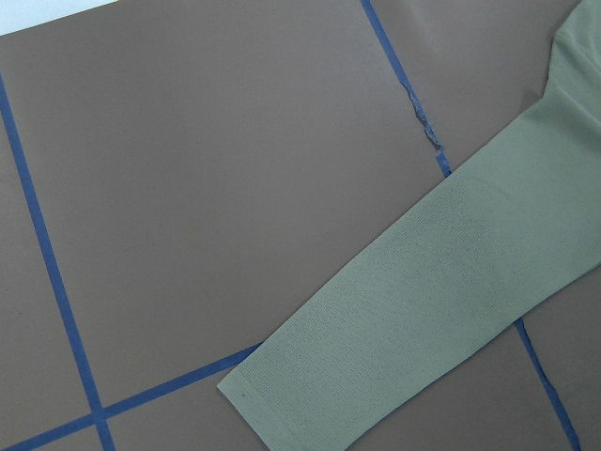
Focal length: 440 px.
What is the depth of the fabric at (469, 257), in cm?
43.7
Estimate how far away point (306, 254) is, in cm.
43.5
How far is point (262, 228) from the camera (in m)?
0.437
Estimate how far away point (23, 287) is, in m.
0.411
